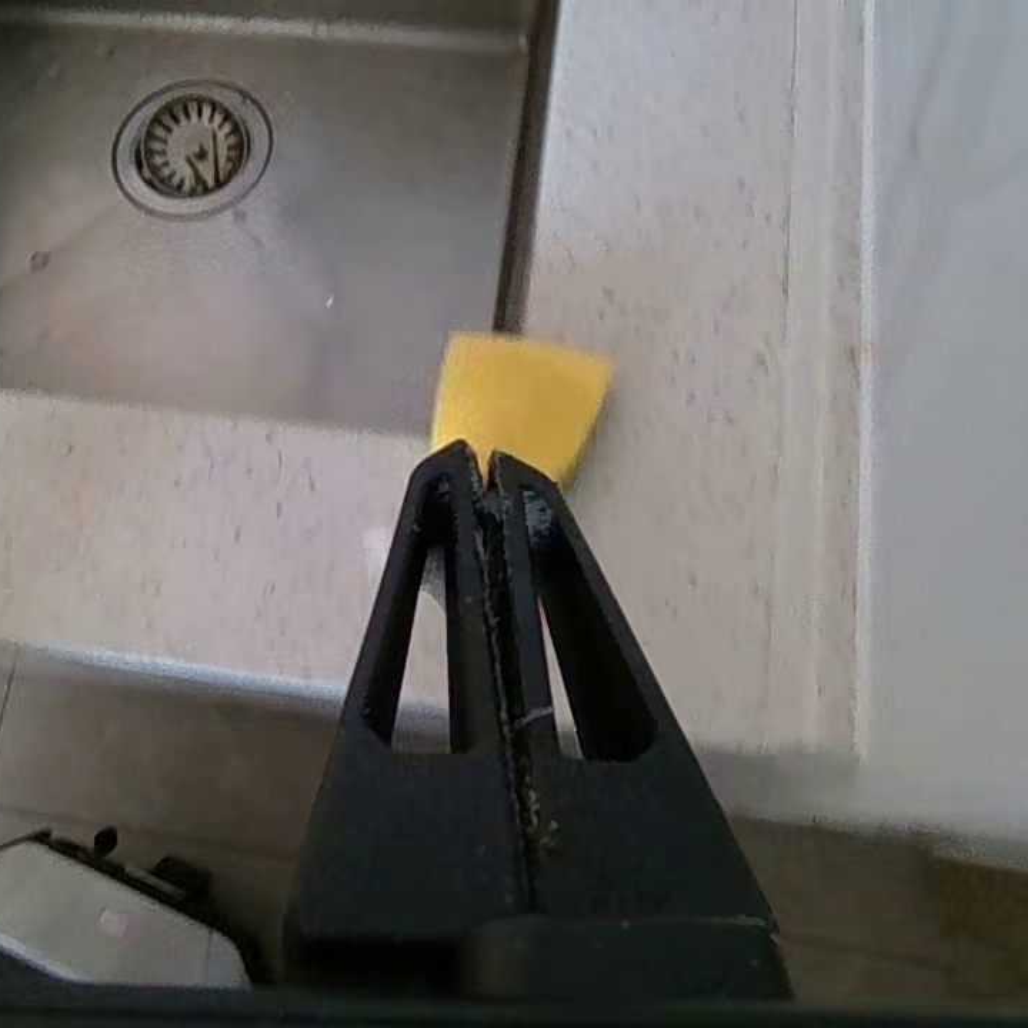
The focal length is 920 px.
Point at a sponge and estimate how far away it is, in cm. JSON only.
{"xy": [526, 391], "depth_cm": 35.1}
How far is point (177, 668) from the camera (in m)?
0.341
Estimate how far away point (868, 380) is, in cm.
32.5
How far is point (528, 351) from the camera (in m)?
0.354
